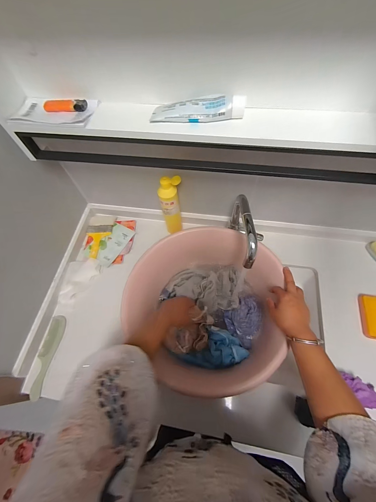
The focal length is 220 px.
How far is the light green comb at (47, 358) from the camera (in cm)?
62.6
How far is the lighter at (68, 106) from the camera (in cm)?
44.0
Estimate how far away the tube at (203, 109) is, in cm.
39.2
